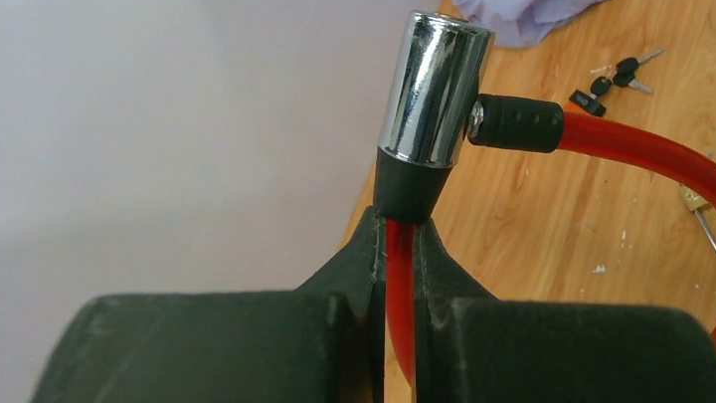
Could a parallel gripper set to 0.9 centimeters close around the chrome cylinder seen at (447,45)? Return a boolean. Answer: False
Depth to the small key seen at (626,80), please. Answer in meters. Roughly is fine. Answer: 0.50 meters.
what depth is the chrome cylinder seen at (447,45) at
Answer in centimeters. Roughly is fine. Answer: 11 centimeters.
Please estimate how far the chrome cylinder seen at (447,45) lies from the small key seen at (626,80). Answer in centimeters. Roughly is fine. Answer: 47 centimeters.
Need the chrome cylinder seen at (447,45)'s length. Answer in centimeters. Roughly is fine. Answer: 4 centimeters.
